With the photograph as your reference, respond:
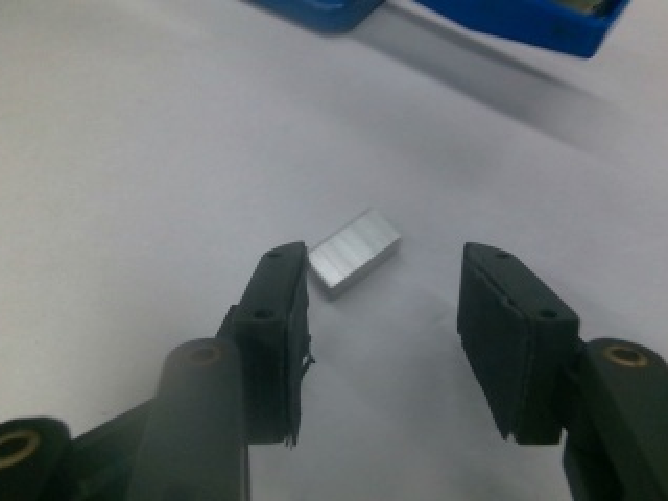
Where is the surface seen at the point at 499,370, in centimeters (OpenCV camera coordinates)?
(2.8, 2.0, 7.6)

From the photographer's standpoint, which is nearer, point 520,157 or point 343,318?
point 343,318

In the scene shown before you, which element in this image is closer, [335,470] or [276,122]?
[335,470]

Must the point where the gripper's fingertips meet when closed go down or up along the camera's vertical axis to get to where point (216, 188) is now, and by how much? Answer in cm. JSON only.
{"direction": "up", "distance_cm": 2.5}

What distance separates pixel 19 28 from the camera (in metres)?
0.177

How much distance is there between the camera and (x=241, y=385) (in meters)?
0.061

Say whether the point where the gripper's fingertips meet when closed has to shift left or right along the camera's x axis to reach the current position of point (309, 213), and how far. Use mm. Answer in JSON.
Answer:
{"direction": "left", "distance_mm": 18}

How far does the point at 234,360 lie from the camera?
0.216 feet

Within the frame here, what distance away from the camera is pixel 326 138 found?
0.148m

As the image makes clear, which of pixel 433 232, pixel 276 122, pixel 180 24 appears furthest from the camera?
pixel 180 24

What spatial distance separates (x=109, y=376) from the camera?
114 mm

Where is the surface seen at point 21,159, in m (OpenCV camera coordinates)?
(-0.100, -0.029, 0.147)

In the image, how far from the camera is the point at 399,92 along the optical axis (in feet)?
0.512

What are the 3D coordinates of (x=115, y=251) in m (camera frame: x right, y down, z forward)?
(-0.062, 0.000, 0.130)

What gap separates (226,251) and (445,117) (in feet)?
0.275

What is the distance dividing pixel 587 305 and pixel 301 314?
0.081 meters

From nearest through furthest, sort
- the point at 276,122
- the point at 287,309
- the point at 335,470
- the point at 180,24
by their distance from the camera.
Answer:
1. the point at 287,309
2. the point at 335,470
3. the point at 276,122
4. the point at 180,24

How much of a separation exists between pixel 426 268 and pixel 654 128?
0.095 meters

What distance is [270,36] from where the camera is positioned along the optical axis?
17.1 cm

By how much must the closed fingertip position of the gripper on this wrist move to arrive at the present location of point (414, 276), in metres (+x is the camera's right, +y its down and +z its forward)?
(0.011, 0.001, 0.012)

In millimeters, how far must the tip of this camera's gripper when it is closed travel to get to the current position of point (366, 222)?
23

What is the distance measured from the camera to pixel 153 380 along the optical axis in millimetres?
113

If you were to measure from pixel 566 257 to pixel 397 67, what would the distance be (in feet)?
0.288

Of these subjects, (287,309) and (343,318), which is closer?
(287,309)

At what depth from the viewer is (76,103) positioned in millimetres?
158

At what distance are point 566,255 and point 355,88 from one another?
88 millimetres

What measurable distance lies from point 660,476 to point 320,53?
160 millimetres
